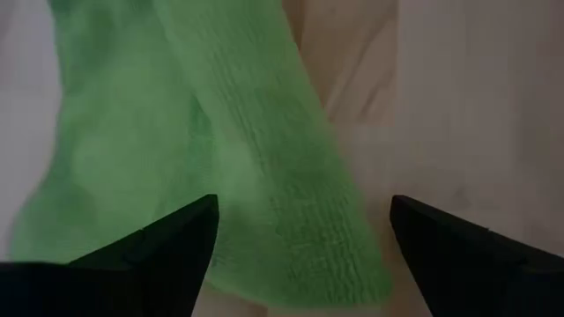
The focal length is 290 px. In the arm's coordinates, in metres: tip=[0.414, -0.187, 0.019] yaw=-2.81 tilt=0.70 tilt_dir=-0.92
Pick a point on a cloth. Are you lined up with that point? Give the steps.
Cloth: at (291, 202)
Spot straight below the gripper: (317, 216)
Gap right in the picture: about -0.011 m
Gap up in the picture: about 0.006 m
Picture right, in the arm's axes = (cos(yaw), sin(yaw)) = (cos(-2.81), sin(-2.81)) = (-0.946, -0.326)
Picture up, in the arm's axes = (-sin(yaw), cos(yaw)) = (0.326, -0.946)
Move = gap right * picture right + gap up * picture up = -0.011 * (-0.946, -0.326) + 0.006 * (0.326, -0.946) = (0.012, -0.002) m
New position = tip + move = (0.414, -0.187) + (0.012, -0.002) = (0.426, -0.189) m
Length of the move = sqrt(0.012^2 + (-0.002)^2) = 0.012 m
Lined up (within 0.02 m)? 0.012 < 0.02, so yes
